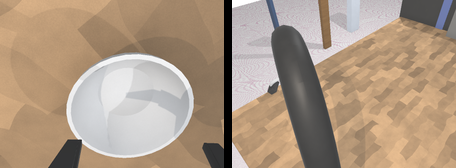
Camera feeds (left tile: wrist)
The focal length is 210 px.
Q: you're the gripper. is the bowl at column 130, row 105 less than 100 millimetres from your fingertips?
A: yes
